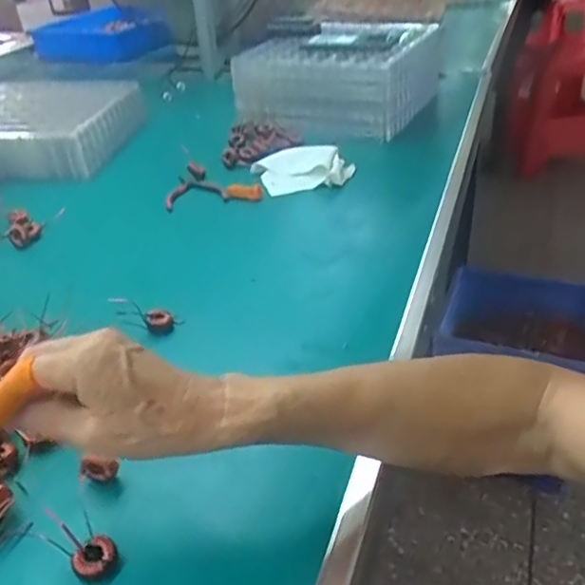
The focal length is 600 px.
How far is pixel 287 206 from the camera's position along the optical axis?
81.3 cm

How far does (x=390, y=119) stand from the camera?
92.2cm

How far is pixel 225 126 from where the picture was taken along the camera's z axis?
40.37 inches

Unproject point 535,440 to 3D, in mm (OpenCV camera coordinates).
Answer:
(153, 93, 380)

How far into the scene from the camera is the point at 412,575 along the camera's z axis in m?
1.11

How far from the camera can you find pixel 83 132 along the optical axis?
35.56 inches

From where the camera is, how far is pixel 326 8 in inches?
48.91

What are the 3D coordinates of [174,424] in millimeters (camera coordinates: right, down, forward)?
(-67, 75, 341)

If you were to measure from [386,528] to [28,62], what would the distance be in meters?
1.39

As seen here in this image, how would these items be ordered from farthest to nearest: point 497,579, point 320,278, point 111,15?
point 111,15
point 497,579
point 320,278

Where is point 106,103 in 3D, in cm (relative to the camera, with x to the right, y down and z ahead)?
(-30.3, -30.9, 98.2)

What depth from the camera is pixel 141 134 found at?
101.4 cm

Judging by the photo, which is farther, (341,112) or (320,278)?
(341,112)

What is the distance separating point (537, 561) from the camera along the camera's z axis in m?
1.12

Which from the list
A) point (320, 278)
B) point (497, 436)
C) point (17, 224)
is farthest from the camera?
point (17, 224)

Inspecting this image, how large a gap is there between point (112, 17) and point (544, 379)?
1558 mm

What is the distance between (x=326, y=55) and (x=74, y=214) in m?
0.46

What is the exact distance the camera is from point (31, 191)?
0.91m

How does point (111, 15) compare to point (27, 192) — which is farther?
point (111, 15)

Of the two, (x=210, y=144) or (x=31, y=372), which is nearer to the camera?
(x=31, y=372)

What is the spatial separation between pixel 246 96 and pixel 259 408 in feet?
2.55

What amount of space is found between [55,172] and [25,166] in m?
0.04

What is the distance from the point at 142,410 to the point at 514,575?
3.323ft
